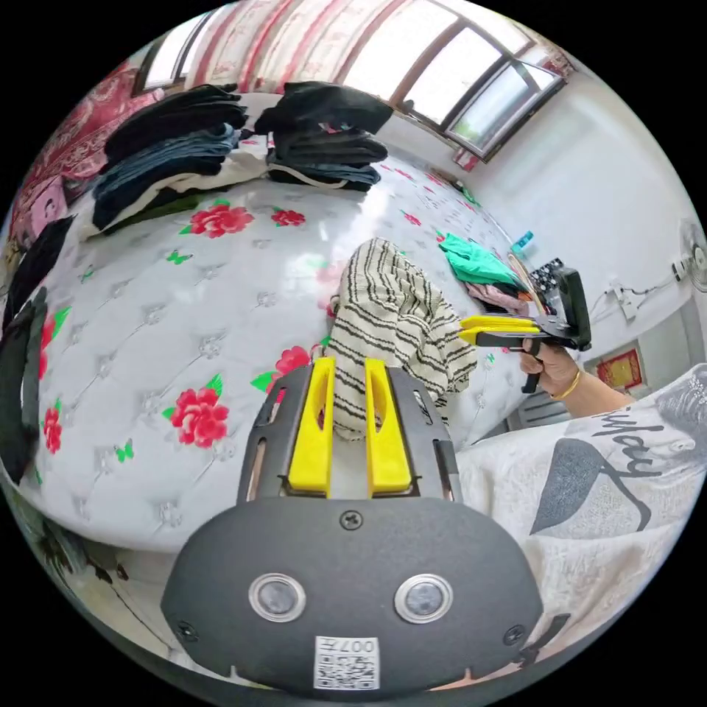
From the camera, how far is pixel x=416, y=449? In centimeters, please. approximately 7.0 centimeters
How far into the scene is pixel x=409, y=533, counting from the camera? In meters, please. approximately 0.041 meters
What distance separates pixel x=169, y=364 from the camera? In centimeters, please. approximately 22.2 centimeters
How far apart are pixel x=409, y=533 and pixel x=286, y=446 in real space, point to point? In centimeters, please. approximately 5.0 centimeters
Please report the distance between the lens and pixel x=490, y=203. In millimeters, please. approximately 1301 millimeters
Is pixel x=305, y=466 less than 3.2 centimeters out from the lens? no
